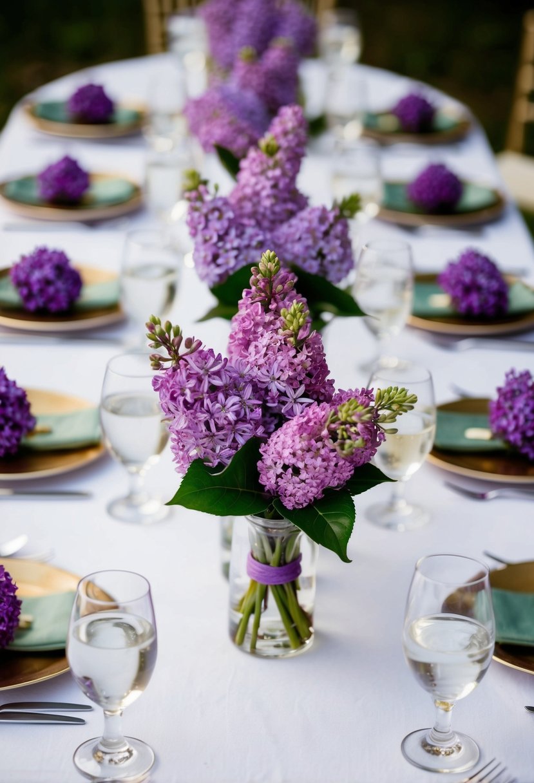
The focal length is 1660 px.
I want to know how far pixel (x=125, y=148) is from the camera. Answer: Around 343 centimetres
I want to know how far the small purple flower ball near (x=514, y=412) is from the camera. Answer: Around 212 centimetres
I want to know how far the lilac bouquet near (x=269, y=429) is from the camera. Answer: Around 164 centimetres
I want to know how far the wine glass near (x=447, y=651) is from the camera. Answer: Around 161 centimetres
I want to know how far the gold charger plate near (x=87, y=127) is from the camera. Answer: Around 347 centimetres
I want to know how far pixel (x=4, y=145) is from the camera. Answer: Around 337 centimetres
